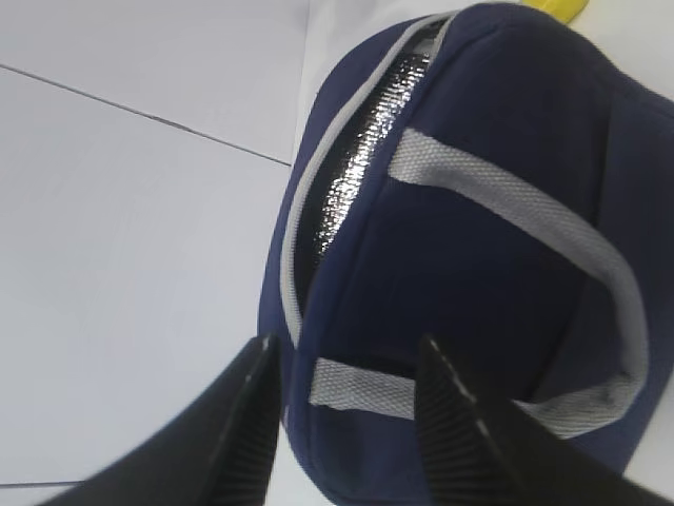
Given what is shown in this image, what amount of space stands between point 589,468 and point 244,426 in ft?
0.168

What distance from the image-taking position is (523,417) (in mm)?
83

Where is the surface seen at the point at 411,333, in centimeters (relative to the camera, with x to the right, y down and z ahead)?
(1.7, 2.3, 12.4)

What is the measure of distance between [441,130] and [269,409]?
7.0 cm

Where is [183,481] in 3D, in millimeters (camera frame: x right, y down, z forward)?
(-20, 30, 65)

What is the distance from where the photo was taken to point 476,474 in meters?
0.075

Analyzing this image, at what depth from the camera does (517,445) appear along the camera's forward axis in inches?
2.92

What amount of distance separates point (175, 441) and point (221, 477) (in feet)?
0.034

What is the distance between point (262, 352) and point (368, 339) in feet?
0.087

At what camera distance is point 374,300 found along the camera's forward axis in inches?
4.69

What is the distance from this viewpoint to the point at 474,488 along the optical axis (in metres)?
0.076

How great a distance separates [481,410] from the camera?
0.084 meters

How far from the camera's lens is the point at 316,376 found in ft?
0.388

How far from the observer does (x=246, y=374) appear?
96 mm

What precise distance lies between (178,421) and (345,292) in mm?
47

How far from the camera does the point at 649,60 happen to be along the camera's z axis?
0.803ft

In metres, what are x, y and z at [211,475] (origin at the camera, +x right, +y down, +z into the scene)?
(-0.017, 0.030, 0.067)
